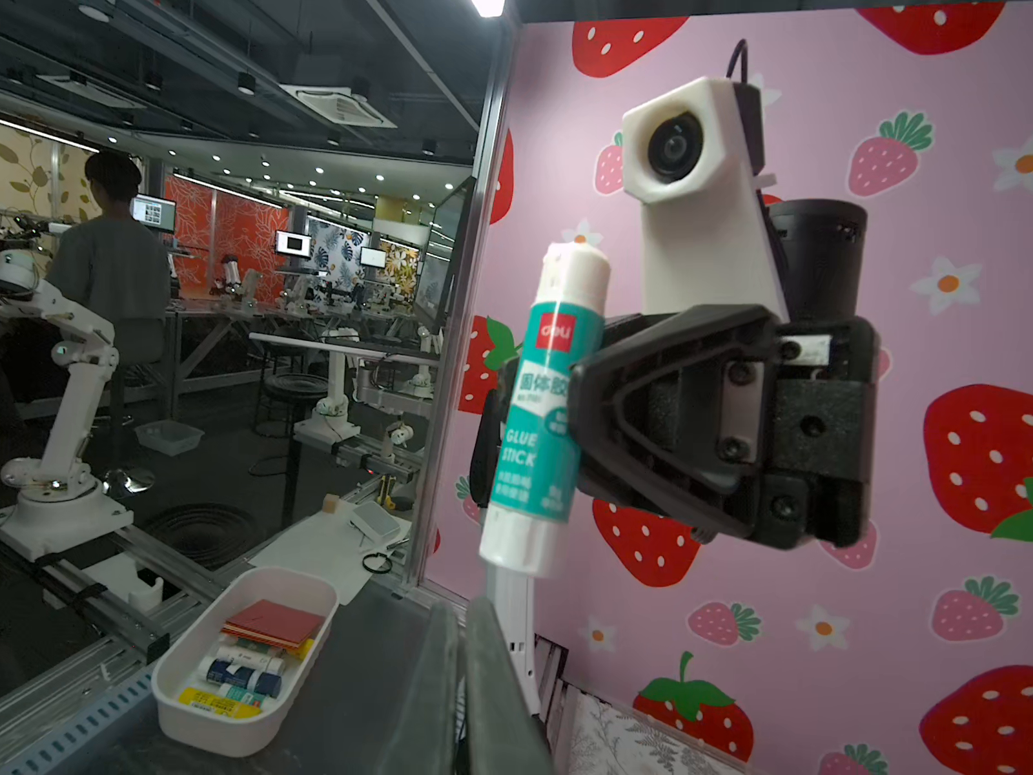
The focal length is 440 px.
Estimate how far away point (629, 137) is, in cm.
16.6
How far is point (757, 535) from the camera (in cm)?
13.1
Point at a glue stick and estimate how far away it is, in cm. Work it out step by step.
Location: (540, 415)
Opposite edges: (518, 571), (576, 243)
Size in pixels = √((576 - 518)² + (571 - 243)²) = 333 px
Actual size ≈ 8.2 cm
Distance from the camera = focal length · actual size / size in pixels = 440 · 8.2 / 333 = 10.8 cm
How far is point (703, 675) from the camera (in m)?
0.65
